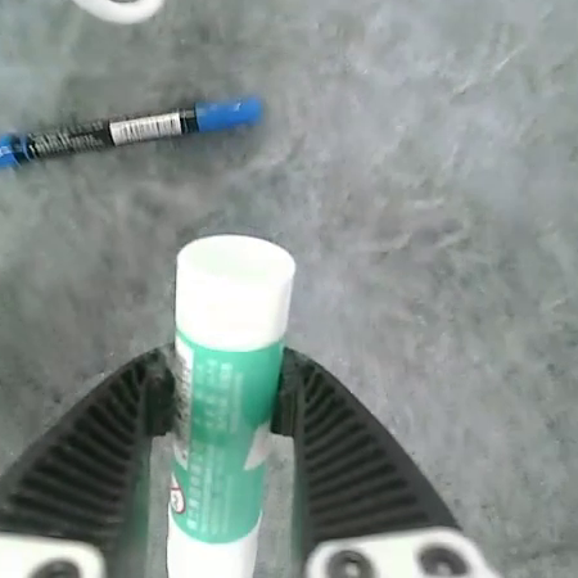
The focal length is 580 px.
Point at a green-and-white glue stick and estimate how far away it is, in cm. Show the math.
Pixel: (221, 411)
Opposite edges: (178, 404), (273, 410)
Span in pixels = √((273 − 178)² + (410 − 404)²) = 95 px
Actual span ≈ 2.0 cm
Depth = focal length × actual span / span in pixels = 580 × 2.0 / 95 = 12.2 cm
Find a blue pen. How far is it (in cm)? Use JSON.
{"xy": [87, 132], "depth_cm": 24.4}
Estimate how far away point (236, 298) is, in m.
0.11
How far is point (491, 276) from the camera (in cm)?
25.5
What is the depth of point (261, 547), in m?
0.28
